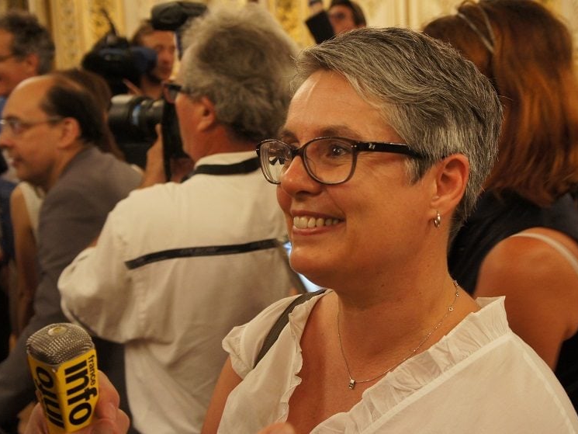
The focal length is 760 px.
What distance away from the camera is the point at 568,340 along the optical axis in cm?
151

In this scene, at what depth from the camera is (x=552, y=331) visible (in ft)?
4.69

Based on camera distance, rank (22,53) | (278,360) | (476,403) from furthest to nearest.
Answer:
(22,53) → (278,360) → (476,403)

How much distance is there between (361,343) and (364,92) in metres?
0.40

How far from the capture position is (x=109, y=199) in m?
2.46

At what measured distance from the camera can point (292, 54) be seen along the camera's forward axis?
1.98 meters

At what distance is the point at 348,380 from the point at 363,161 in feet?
1.20

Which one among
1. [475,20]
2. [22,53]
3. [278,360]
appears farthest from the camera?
[22,53]

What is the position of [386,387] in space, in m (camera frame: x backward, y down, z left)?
(-1.12, 0.25, -0.14)

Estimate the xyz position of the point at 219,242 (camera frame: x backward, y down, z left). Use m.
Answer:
(-1.78, 0.06, 0.16)

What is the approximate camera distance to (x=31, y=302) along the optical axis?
2.88m

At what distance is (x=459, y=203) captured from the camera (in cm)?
124

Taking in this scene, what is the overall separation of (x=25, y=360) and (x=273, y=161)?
126 cm

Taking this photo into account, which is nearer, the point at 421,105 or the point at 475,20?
the point at 421,105

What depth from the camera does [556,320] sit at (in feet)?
4.69

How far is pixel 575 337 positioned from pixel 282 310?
61 centimetres

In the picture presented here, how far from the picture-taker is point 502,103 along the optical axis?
5.17ft

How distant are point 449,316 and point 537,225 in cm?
42

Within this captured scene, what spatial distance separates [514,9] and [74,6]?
25.4ft

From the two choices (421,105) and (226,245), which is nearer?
(421,105)

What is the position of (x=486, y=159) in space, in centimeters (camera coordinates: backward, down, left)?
(-123, -9, -32)

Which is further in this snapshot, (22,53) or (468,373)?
(22,53)

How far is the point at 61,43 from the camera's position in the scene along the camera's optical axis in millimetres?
8732
